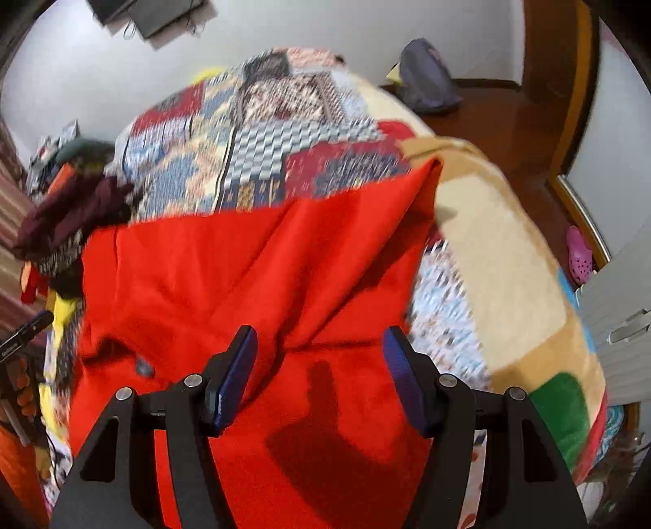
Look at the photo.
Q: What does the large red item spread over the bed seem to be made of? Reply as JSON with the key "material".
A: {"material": "fabric"}
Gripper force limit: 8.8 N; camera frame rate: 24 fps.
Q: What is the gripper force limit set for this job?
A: 8.8 N
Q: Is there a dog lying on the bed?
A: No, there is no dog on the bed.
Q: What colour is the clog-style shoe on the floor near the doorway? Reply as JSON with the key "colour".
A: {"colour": "pink"}
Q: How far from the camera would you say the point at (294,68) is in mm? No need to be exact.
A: 475 millimetres
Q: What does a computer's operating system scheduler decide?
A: It decides which process or thread runs on the processor and when.
